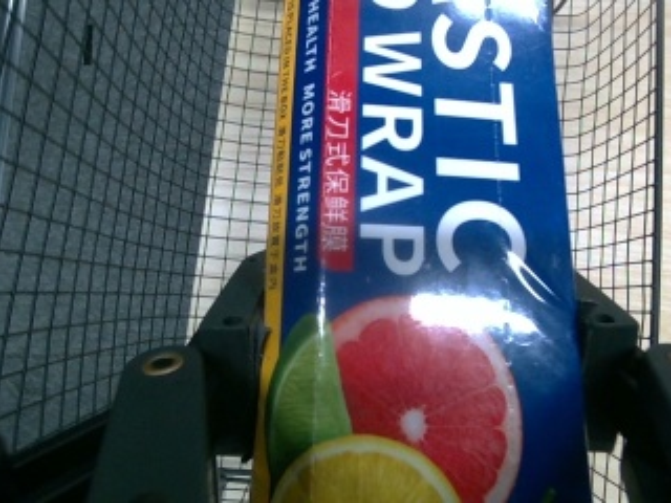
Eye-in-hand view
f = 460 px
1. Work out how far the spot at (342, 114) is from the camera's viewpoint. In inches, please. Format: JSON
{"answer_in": 3.0}
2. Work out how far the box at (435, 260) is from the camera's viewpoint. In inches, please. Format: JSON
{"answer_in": 2.8}
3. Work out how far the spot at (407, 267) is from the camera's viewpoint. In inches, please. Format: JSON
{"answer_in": 2.8}
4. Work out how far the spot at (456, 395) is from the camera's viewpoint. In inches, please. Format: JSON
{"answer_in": 2.6}
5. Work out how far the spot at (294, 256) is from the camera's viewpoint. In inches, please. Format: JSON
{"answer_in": 2.8}
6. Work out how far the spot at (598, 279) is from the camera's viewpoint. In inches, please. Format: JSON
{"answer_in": 13.0}
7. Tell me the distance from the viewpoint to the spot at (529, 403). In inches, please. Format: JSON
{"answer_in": 2.6}
